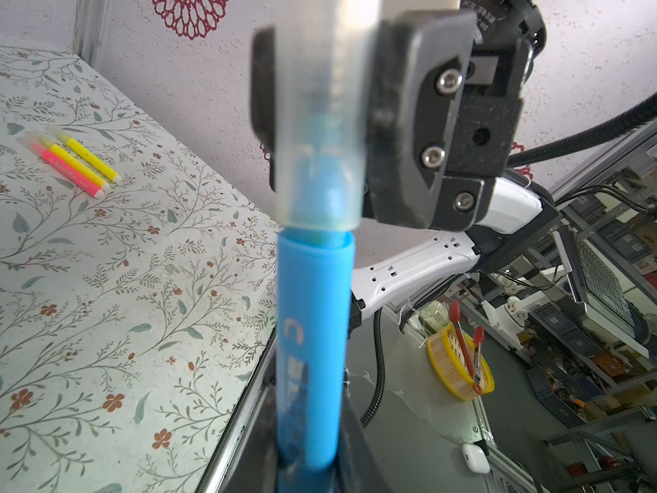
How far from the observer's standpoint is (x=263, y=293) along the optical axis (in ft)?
1.683

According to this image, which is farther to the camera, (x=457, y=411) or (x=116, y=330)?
(x=457, y=411)

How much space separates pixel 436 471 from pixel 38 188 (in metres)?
0.771

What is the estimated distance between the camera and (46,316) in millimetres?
285

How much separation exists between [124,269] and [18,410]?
0.179 metres

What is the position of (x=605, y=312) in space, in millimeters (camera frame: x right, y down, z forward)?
(498, 111, 540)

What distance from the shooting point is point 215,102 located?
0.652 meters

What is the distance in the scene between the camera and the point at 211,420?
331mm

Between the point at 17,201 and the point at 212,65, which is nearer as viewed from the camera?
the point at 17,201

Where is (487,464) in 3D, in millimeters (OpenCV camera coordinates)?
(315, 408, 581)

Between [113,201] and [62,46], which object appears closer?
[113,201]

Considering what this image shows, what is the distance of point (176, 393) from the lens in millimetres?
323

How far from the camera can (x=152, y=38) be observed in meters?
0.614

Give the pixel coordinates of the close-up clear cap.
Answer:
[322,127]

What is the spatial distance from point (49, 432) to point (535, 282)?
2.787 feet

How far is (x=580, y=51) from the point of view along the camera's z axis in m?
0.488

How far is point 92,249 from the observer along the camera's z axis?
1.183ft

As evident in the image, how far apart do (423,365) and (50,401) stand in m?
0.687
